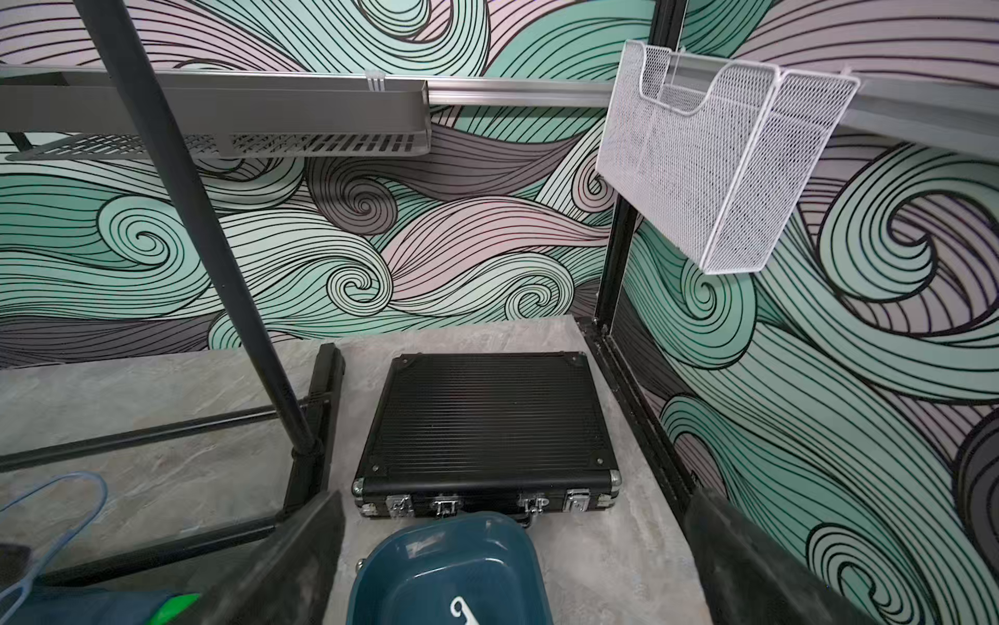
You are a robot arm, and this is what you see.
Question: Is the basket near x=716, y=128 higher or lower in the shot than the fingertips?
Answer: higher

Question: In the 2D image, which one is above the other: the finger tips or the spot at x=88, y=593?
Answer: the finger tips

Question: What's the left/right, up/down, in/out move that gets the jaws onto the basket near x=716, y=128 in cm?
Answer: 17 right, 8 up, 27 forward

